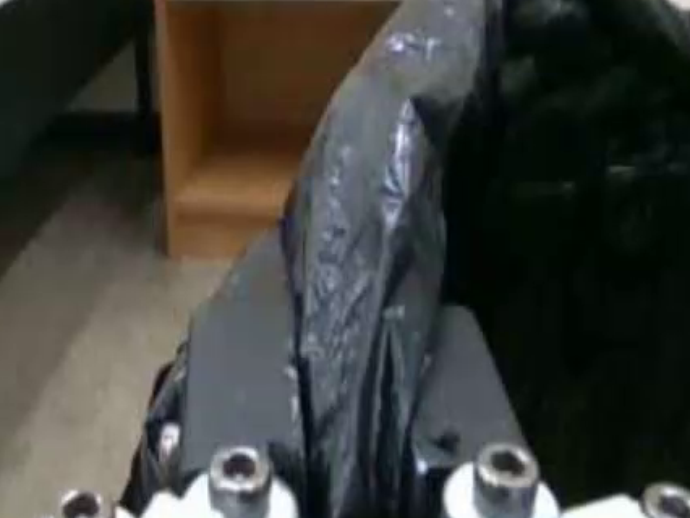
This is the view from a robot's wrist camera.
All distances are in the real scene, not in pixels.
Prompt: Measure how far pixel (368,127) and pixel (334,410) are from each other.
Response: Straight line: 3.8 centimeters.

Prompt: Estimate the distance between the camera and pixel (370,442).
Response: 9.8 centimeters, roughly.

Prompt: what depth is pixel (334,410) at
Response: About 10.1 centimeters.

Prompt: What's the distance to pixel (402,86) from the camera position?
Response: That's 12.8 centimeters.

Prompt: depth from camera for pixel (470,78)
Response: Roughly 13.6 centimeters from the viewpoint.

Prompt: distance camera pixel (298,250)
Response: Its depth is about 12.1 centimeters.

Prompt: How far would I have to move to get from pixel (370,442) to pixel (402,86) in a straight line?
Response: I get 4.8 centimeters.

